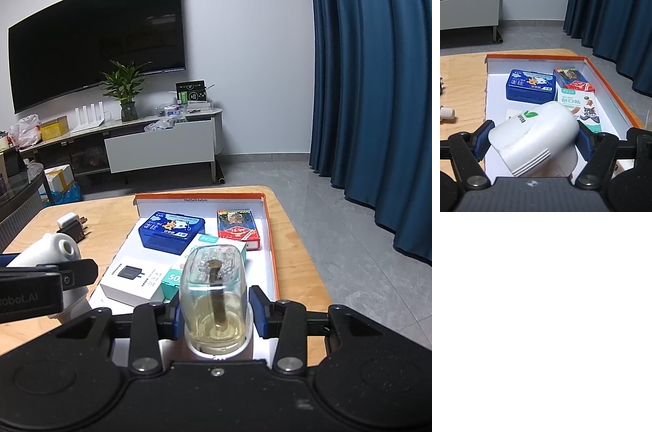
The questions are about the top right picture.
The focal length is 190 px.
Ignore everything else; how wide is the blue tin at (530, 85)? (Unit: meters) 0.062 meters
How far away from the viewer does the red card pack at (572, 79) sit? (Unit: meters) 0.391 meters
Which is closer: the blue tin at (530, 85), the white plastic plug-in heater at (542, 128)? The white plastic plug-in heater
